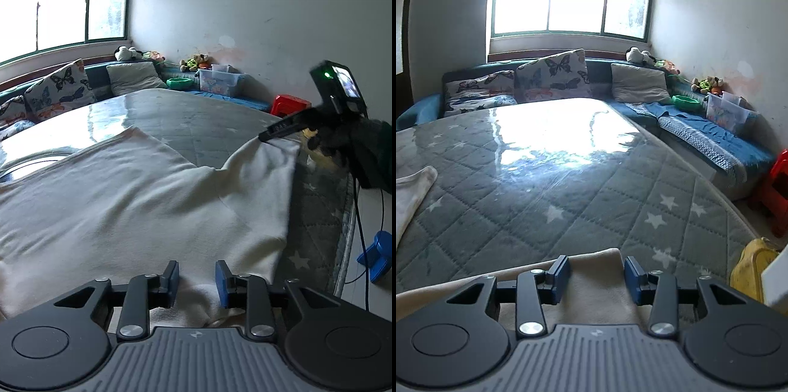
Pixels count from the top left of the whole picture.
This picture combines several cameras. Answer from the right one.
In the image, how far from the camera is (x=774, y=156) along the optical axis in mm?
1308

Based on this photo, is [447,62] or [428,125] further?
[447,62]

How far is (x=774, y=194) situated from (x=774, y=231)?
0.837 ft

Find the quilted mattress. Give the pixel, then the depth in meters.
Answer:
(566, 192), 0.244 meters

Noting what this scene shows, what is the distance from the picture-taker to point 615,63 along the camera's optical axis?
1917 millimetres

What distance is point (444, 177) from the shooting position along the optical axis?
25.5 centimetres

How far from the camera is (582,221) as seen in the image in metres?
0.210

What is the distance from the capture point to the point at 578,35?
2.205m

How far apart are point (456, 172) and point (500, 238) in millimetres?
152

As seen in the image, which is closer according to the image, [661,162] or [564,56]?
[661,162]

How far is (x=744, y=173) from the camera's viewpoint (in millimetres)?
1125

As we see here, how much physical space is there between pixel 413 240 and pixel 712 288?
24.7 centimetres

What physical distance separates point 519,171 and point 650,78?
2.160 metres

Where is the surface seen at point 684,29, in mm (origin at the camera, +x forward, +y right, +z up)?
(1918, 1061, 1976)

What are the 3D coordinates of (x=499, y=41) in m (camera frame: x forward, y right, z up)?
(1.915, -1.034, 1.741)

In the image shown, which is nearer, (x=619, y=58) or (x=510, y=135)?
(x=510, y=135)

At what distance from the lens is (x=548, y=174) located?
10.67 inches

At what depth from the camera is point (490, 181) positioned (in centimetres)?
25.4
